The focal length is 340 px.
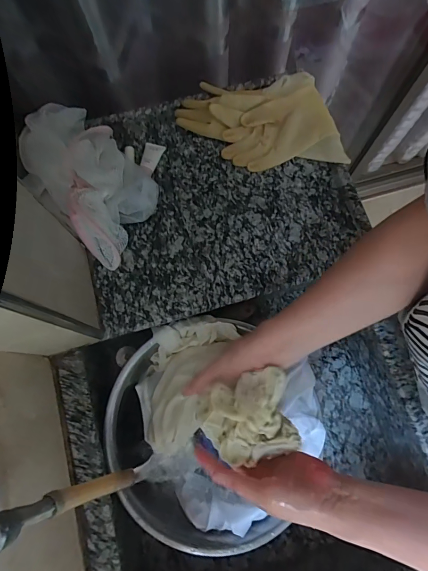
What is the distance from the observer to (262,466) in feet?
1.25

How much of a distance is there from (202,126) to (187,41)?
206mm

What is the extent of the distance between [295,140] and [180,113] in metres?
0.21

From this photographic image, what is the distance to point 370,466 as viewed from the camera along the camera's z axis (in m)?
0.65

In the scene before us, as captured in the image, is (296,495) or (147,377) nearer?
(296,495)

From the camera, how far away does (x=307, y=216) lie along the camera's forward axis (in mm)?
594

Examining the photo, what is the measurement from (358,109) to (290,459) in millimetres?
1143

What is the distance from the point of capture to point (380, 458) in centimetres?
64.9

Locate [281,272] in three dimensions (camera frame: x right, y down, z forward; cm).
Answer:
(11.2, -2.2, 57.0)

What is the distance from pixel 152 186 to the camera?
21.77 inches

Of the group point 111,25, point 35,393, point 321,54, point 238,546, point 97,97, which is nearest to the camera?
point 35,393

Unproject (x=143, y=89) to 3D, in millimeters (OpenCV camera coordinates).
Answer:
(-151, -419, 729)

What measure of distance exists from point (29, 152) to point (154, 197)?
0.21 meters

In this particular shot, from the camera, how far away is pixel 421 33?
881mm

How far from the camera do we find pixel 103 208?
21.31 inches

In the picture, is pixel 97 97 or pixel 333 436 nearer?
pixel 333 436

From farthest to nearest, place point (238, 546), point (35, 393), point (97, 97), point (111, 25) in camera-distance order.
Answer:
point (97, 97) → point (111, 25) → point (238, 546) → point (35, 393)

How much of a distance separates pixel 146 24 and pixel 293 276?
1.880 feet

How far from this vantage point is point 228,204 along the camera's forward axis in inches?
23.58

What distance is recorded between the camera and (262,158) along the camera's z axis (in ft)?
2.01

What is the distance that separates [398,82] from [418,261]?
970 millimetres

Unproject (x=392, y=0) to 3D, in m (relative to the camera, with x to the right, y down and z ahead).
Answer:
(0.612, -0.978, 1.168)

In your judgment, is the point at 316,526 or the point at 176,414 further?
the point at 176,414
